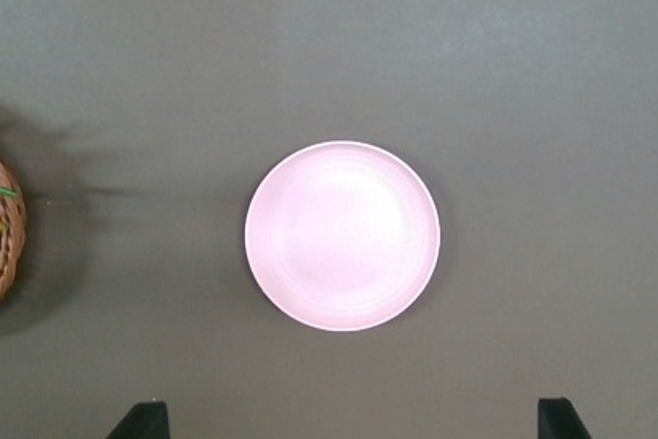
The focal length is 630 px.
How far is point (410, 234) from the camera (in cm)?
65.1
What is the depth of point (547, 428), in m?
0.137
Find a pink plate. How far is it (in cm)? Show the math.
Pixel: (344, 218)
Endpoints: (245, 236), (439, 236)
Span in pixels = 439 - 245 = 194 px
Physical span ≈ 19.7 cm
Distance = focal length · physical span / span in pixels = 630 · 19.7 / 194 = 64.0 cm
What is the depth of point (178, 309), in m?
0.662
